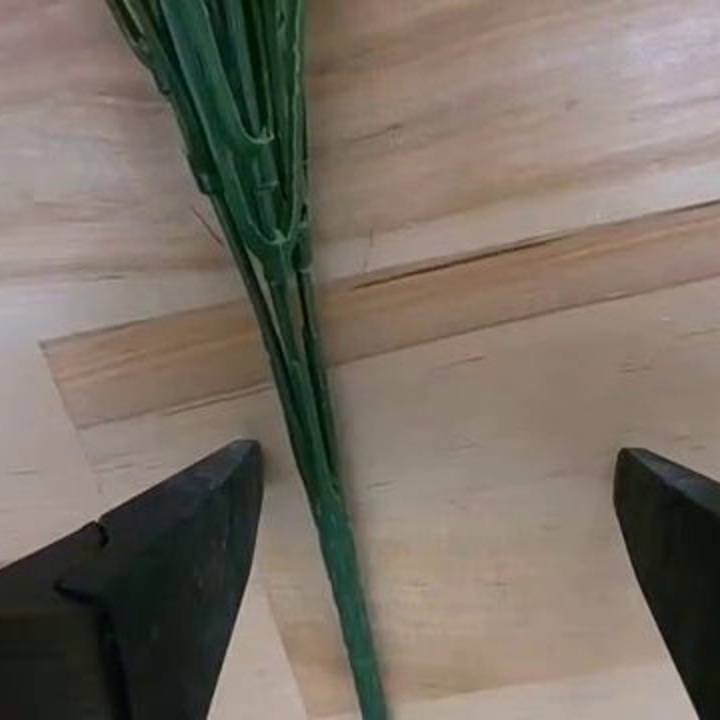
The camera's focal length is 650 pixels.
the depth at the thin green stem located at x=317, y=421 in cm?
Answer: 10.6
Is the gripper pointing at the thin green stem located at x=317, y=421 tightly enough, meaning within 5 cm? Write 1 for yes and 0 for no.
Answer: 1
